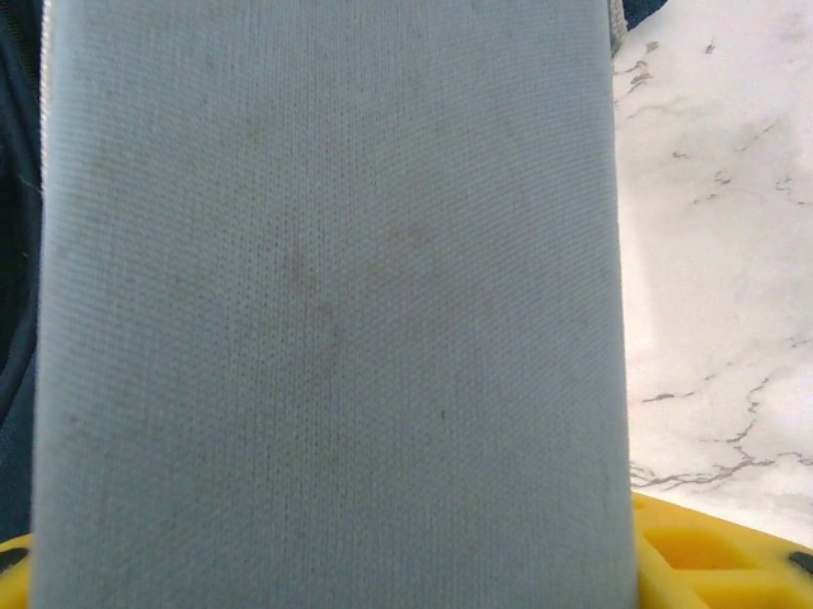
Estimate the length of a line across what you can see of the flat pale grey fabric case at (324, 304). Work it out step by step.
Actual size: about 6.8 cm
Edge pixels: (41, 304), (621, 304)
Apparent size = 621 - 41 = 580 px
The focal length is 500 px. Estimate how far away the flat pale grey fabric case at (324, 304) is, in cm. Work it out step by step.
Distance = focal length * actual size / apparent size = 500 * 6.8 / 580 = 5.9 cm
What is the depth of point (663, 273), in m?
0.153
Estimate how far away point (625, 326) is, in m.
0.157
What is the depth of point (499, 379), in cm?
5.9
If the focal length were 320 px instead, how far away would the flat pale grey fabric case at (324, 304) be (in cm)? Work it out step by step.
Distance = focal length * actual size / apparent size = 320 * 6.8 / 580 = 3.8 cm
